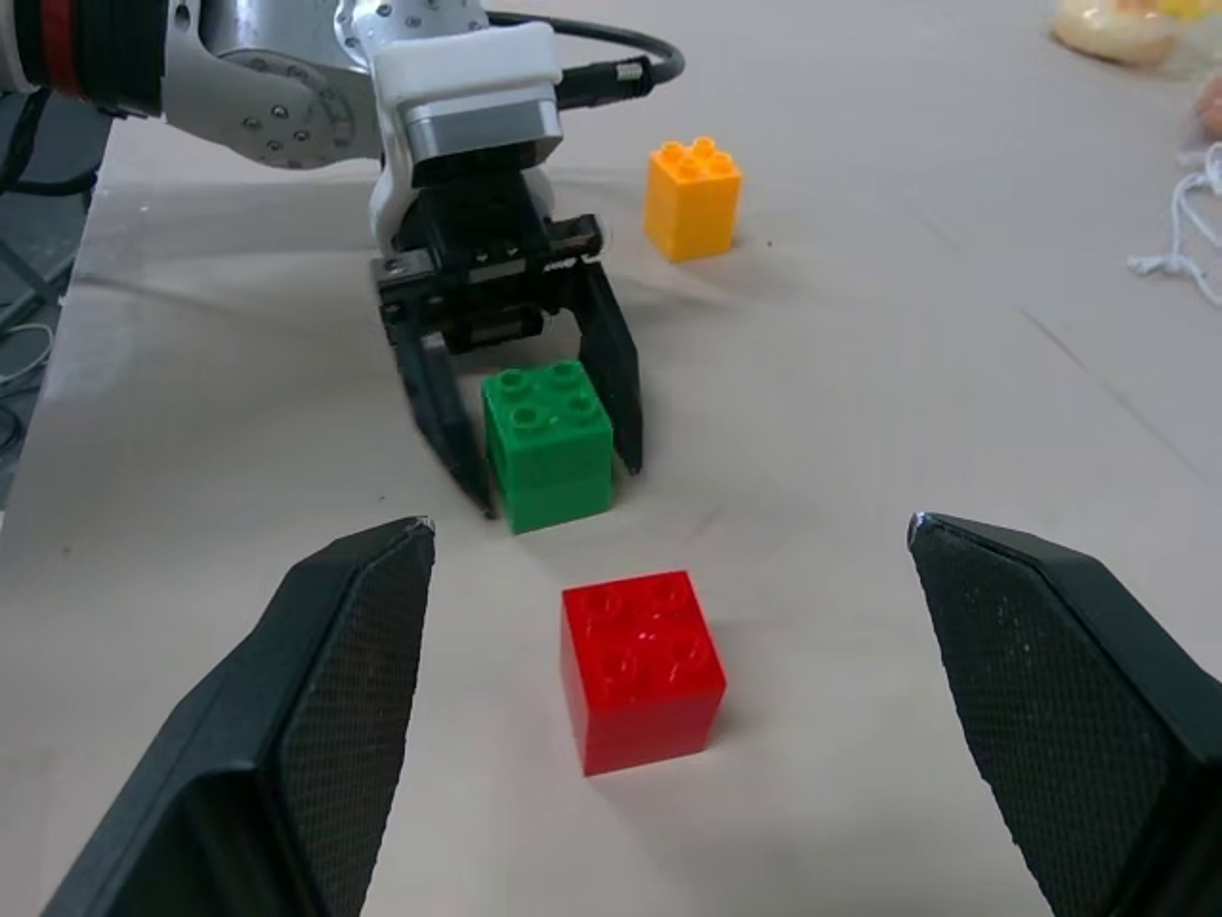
Which of these two is further from the camera: the green cube at <548, 446>, the red cube at <646, 669>?
the green cube
How wide does the hand have to open to take the yellow cube at <692, 197>?
4.2 cm
What is the distance between the green cube at <548, 446> and the yellow cube at <692, 197>, measured point to point?
15.8 cm
